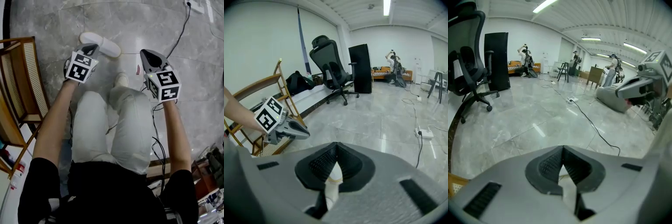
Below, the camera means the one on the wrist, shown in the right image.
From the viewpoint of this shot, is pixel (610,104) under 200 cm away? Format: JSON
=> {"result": true}
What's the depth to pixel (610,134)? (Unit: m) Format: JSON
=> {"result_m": 0.555}
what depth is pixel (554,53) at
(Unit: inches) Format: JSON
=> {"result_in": 132.7}
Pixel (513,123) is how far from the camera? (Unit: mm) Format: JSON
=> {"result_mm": 512}
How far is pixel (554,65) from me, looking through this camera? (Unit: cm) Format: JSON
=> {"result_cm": 387.9}
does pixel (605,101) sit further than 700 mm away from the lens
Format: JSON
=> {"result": true}
